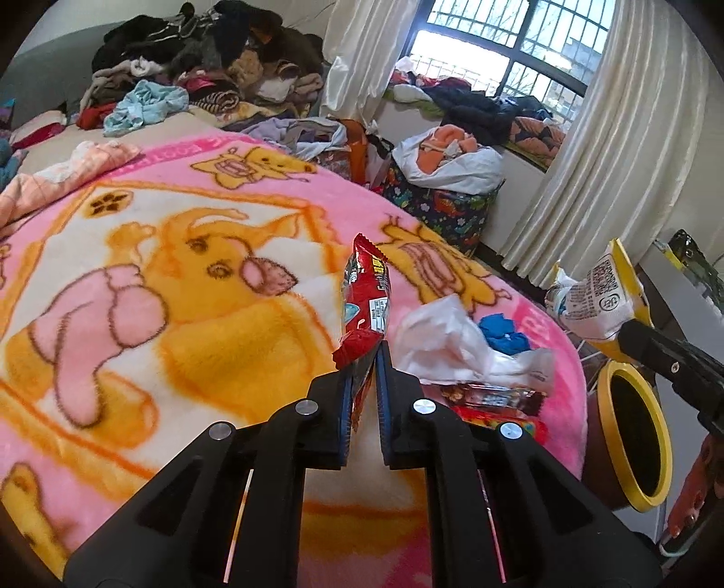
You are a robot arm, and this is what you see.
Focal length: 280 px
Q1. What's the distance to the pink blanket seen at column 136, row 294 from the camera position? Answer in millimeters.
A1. approx. 191 millimeters

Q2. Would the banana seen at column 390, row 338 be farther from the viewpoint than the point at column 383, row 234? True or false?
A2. This photo doesn't show any banana.

